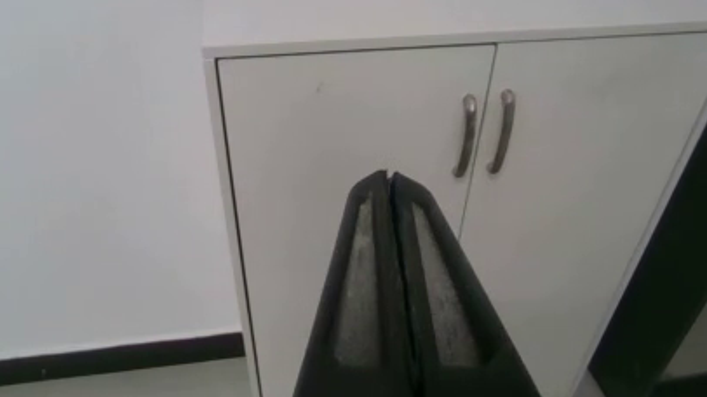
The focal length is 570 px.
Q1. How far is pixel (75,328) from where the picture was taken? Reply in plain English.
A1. In this image, the depth of pixel (75,328) is roughly 1.158 m.

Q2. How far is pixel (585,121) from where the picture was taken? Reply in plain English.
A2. In this image, the depth of pixel (585,121) is roughly 0.673 m.

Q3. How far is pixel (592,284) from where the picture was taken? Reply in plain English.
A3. In this image, the depth of pixel (592,284) is roughly 0.877 m.

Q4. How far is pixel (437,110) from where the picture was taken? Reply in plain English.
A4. In this image, the depth of pixel (437,110) is roughly 0.618 m.

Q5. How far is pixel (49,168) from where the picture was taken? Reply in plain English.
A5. In this image, the depth of pixel (49,168) is roughly 0.929 m.

